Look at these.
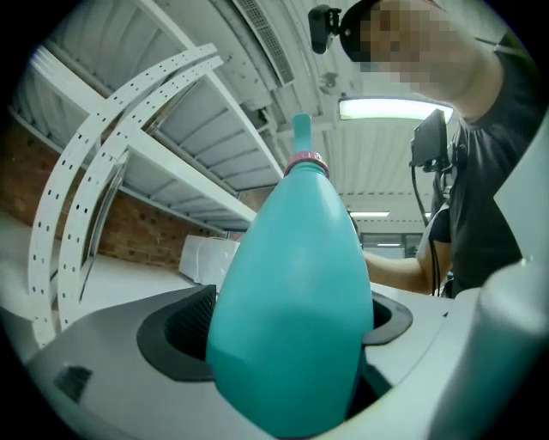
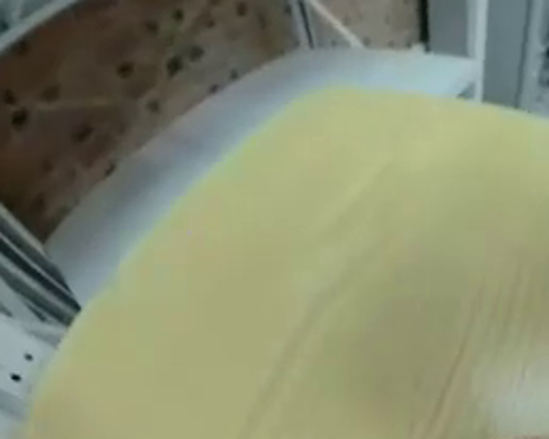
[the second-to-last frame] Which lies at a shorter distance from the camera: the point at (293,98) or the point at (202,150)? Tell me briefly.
Closer: the point at (202,150)
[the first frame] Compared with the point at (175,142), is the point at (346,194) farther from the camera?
yes
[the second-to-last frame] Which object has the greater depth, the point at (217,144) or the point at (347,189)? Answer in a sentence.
The point at (347,189) is more distant.
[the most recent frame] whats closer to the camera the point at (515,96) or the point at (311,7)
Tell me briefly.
Going with the point at (311,7).
